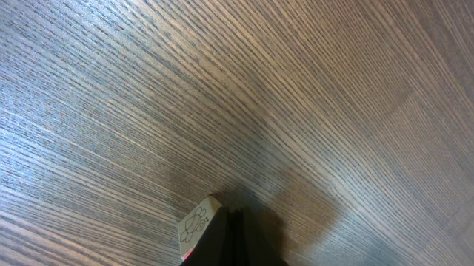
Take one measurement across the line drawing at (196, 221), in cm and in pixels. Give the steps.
Real span: about 2.4 cm
Opposite edges: (180, 241), (206, 211)
Span in the image = sqrt((206 - 180)^2 + (241 - 211)^2) = 40 px
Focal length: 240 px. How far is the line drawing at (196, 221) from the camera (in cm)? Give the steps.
Distance from the camera = focal length * real span / span in the image = 240 * 2.4 / 40 = 14.4 cm
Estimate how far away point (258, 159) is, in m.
0.160
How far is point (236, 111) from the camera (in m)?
0.145
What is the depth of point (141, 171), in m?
0.139
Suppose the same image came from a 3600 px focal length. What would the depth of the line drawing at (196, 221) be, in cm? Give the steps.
Distance from the camera = focal length * real span / span in the image = 3600 * 2.4 / 40 = 216.0 cm
